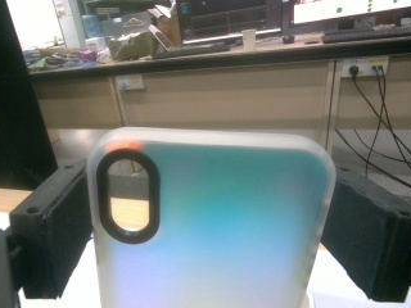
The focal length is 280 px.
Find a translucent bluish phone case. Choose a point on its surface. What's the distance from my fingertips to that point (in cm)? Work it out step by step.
Where the fingertips would meet: pixel (198, 170), depth ≈ 11.2 cm
Translucent bluish phone case: pixel (212, 225), depth ≈ 8.1 cm
Forward = object depth − fingertip depth = 8.1 − 11.2 = -3.1 cm
Right of the fingertips ≈ 0.2 cm
Down from the fingertips ≈ 1.4 cm
Straight-line distance = √(forward² + right² + down²) = √((-3.1)² + 0.2² + 1.4²) = 3.4 cm
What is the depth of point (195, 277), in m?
0.088
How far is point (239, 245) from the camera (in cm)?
8.3
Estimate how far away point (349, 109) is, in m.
1.352
